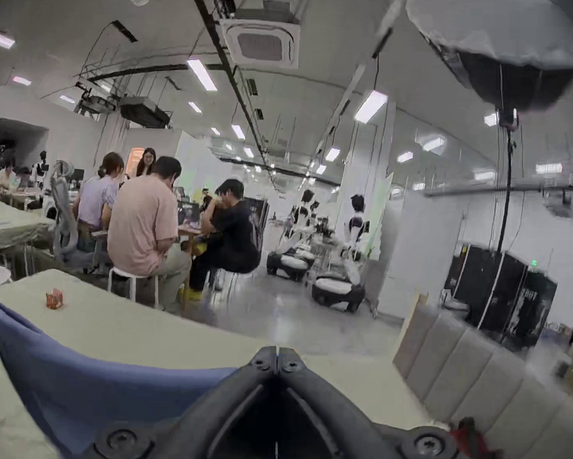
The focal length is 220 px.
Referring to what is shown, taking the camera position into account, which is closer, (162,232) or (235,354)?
(235,354)

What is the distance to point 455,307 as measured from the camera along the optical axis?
2.26m

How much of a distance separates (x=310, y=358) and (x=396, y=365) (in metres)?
0.43

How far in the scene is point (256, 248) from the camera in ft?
6.39

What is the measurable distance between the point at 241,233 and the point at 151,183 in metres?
0.84

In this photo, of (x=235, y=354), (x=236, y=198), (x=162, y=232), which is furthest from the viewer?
(x=236, y=198)

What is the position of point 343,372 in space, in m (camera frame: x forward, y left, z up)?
(0.741, -0.233, -0.557)

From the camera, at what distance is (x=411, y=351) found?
0.78m

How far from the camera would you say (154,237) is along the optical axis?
132.0cm

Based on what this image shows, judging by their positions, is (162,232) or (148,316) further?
(162,232)

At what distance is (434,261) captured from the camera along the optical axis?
8.539ft

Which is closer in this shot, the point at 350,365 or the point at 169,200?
the point at 350,365

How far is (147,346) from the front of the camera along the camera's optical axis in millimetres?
607

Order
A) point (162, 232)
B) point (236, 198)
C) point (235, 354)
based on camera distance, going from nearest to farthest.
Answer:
point (235, 354), point (162, 232), point (236, 198)

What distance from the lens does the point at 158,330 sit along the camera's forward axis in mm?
719

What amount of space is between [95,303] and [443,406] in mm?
1491

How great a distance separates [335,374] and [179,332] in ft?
2.10

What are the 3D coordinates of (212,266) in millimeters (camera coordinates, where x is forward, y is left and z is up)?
(1954, 680, -332)

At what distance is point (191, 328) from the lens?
31.49 inches

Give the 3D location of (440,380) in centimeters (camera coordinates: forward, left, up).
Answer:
(56.7, -58.4, -53.9)

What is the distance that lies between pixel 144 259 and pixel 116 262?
8.79 inches

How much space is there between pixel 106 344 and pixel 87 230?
1473 millimetres

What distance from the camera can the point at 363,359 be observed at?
84.8 centimetres
